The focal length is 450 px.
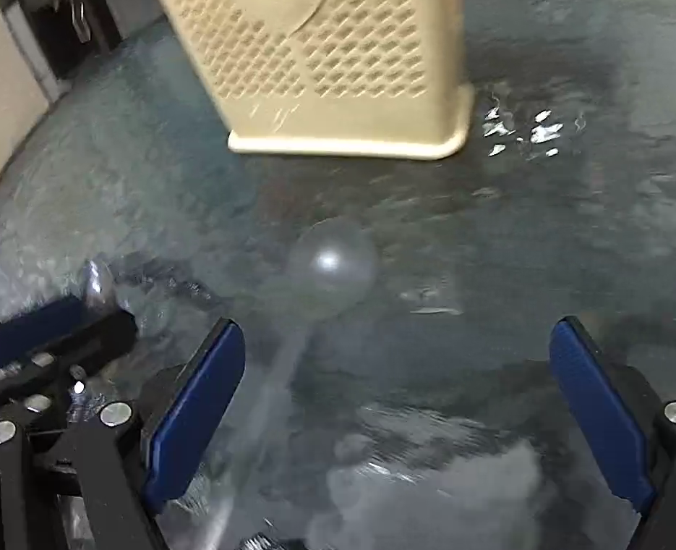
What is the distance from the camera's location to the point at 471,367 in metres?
0.148

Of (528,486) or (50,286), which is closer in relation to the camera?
(528,486)

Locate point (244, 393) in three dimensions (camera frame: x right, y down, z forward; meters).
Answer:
(-0.036, 0.046, 0.164)

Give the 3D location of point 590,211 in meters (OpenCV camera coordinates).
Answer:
(0.107, -0.024, 0.167)

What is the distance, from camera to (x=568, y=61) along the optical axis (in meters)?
0.228

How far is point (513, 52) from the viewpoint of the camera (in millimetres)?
245

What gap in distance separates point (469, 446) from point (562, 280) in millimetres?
72

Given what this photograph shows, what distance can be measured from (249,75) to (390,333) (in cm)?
13.7

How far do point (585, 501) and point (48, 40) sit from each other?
1.170 meters

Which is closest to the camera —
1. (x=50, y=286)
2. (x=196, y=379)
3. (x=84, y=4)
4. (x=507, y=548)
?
(x=196, y=379)

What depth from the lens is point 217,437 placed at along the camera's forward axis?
0.511ft

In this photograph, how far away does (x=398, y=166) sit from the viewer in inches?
8.23

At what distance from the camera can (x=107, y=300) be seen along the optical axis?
6.39 inches

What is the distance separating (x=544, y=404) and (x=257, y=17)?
188 mm

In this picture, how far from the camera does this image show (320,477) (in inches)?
5.52

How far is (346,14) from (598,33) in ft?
0.685

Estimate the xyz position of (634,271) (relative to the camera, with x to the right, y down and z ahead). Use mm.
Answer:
(115, 3, 147)

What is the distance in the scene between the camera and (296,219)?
8.13 inches

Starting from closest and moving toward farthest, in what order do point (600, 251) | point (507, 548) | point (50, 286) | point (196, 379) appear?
point (196, 379)
point (507, 548)
point (600, 251)
point (50, 286)

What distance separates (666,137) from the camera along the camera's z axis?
6.91 inches

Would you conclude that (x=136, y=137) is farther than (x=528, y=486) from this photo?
Yes

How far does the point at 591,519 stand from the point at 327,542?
8.3 cm

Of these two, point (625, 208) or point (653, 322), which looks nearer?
point (653, 322)
